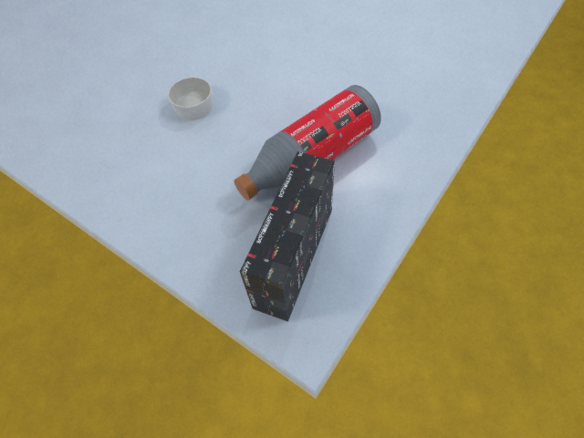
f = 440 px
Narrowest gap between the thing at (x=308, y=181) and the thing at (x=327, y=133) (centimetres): 1.0 cm
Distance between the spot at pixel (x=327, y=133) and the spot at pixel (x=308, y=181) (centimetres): 10.8 cm
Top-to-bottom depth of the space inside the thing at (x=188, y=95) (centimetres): 2.4 cm
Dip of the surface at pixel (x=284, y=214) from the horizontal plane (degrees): 0 deg
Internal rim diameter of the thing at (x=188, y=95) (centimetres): 5.9 cm
